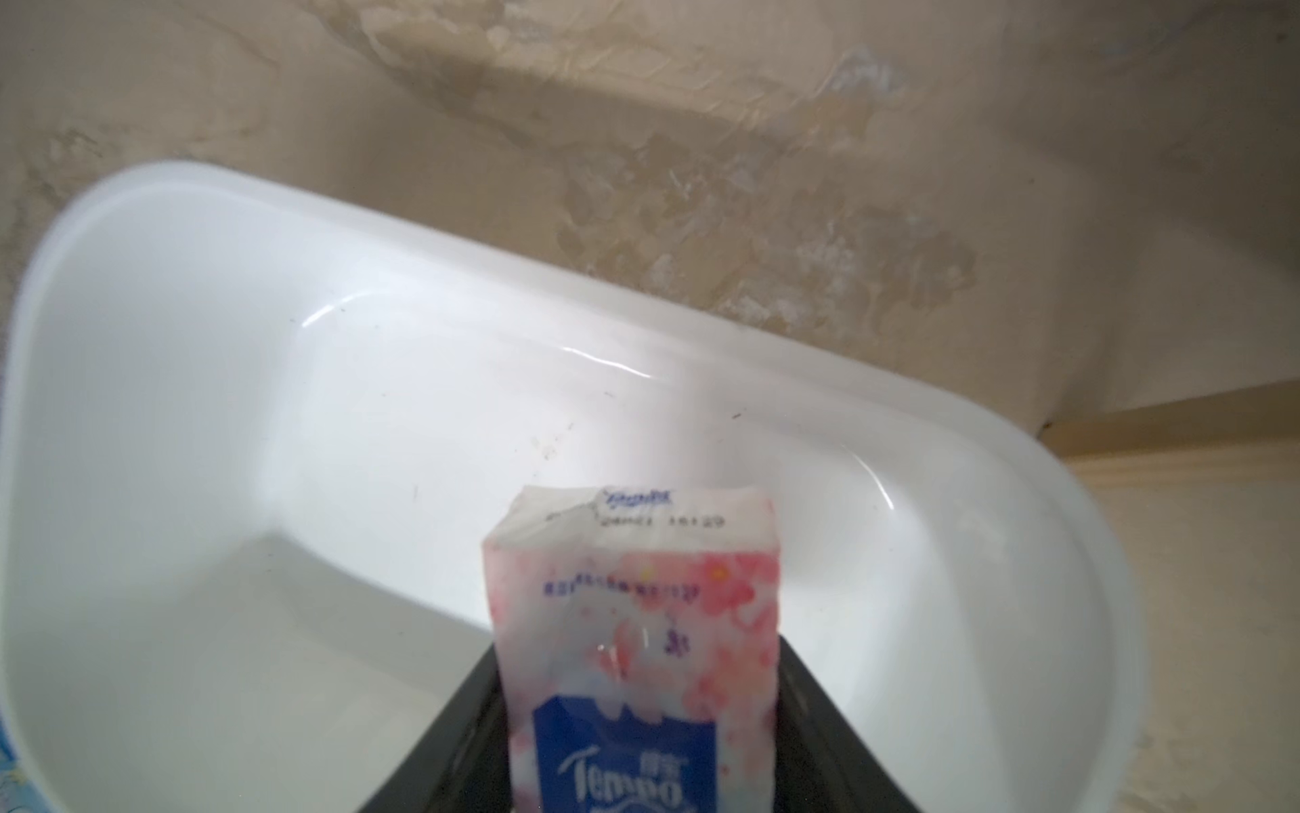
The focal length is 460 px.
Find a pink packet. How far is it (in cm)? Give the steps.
Pixel: (634, 580)
Endpoints: (496, 650), (778, 650)
Size in the image = 778 - 496 = 282 px
True size ≈ 4.4 cm
Depth = focal length · true size / size in the image = 460 · 4.4 / 282 = 7.2 cm
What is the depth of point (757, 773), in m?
0.073
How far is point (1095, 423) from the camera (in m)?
0.122
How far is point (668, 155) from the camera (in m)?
0.146
